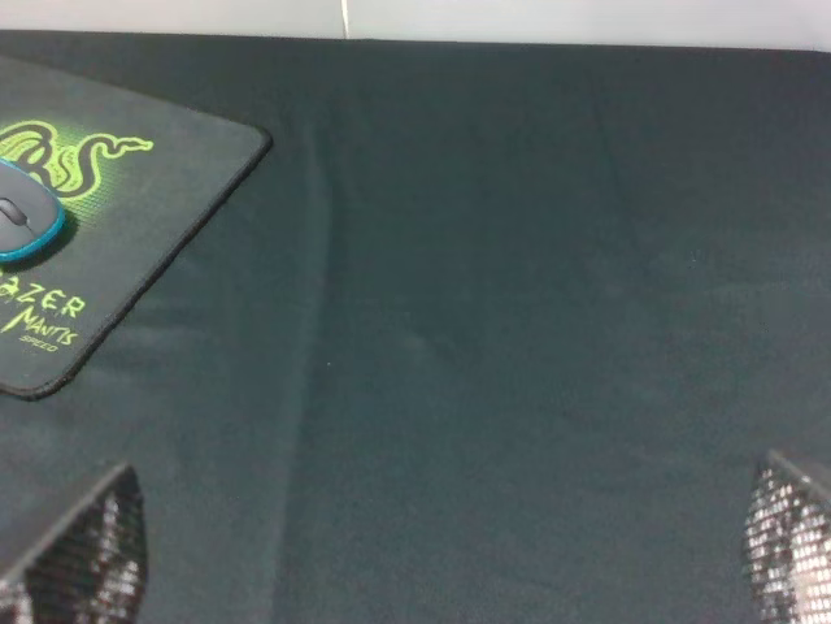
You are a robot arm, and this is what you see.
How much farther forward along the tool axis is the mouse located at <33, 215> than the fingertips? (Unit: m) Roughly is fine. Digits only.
0.37
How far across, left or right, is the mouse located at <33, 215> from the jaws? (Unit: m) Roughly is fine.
0.23 to the left
